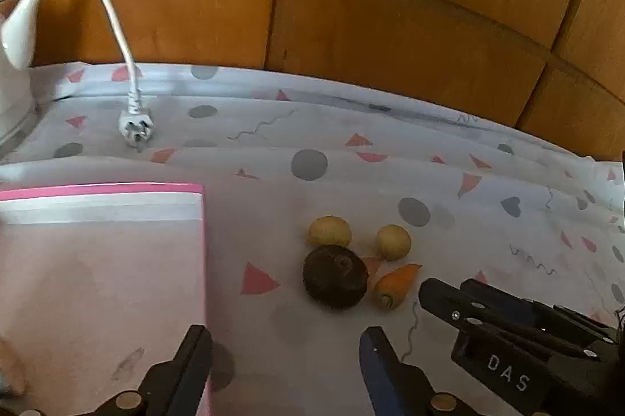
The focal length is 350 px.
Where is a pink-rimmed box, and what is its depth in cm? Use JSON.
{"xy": [89, 276], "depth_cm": 19.4}
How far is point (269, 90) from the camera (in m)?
0.374
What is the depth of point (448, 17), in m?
0.327
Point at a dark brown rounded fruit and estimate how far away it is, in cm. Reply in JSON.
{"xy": [336, 274], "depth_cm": 20.7}
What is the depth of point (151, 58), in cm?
36.0
